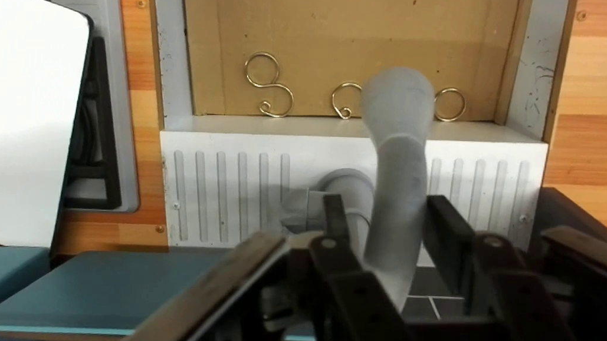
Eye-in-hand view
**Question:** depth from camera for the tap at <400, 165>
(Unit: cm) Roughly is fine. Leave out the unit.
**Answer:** 18

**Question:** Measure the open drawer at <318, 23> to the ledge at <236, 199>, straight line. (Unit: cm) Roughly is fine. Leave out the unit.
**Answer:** 21

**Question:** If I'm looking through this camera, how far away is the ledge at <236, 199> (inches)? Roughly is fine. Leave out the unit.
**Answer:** 15

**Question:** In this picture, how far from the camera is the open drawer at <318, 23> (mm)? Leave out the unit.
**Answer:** 455

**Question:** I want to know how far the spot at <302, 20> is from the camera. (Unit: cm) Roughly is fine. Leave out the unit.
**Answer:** 45

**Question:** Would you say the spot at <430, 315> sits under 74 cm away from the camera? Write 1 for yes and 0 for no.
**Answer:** 1

